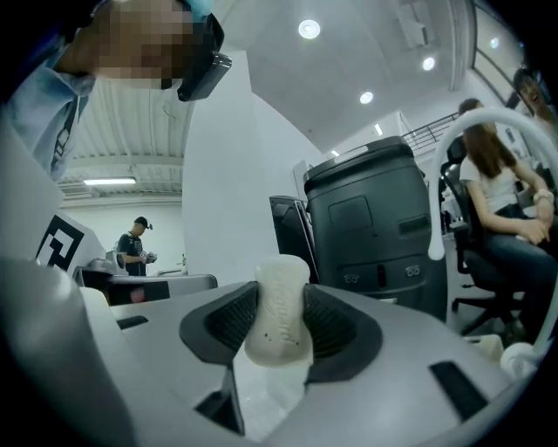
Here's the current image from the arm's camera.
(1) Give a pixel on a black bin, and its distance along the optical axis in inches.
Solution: x=375, y=227, 16.4 in
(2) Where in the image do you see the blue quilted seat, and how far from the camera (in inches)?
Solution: I don't see any blue quilted seat in this image.
